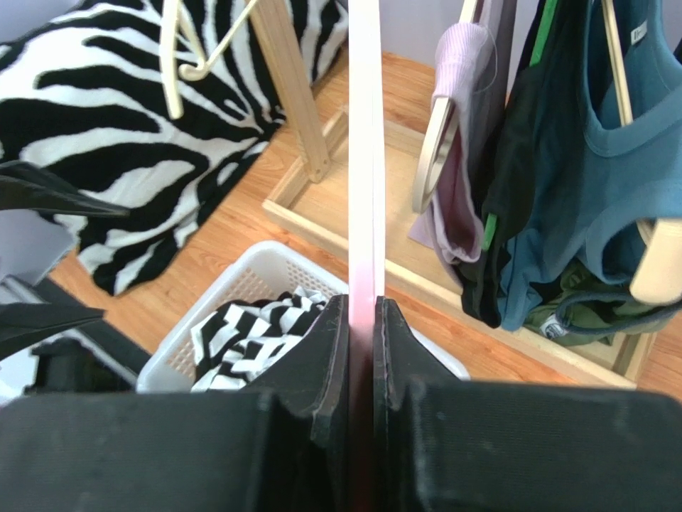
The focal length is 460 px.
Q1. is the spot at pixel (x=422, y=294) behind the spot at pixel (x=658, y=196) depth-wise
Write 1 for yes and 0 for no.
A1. 1

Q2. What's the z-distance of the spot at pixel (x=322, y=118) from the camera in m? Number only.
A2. 0.859

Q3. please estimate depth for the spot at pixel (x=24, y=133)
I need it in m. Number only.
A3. 0.629

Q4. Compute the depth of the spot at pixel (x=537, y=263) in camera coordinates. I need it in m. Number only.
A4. 0.554

